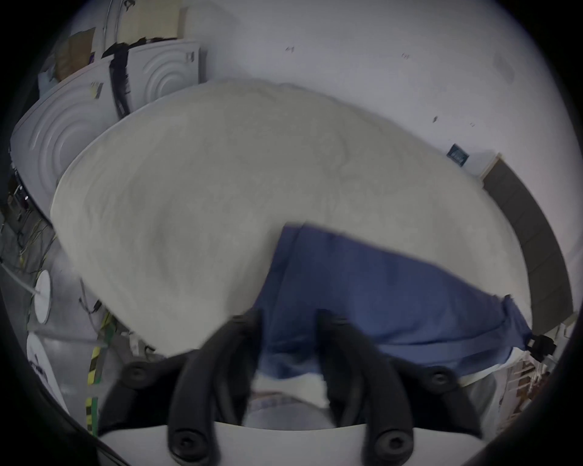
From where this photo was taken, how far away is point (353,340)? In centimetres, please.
6.7 centimeters.
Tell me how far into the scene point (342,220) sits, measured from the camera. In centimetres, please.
21.7 centimeters.
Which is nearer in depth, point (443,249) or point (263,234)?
Point (263,234).
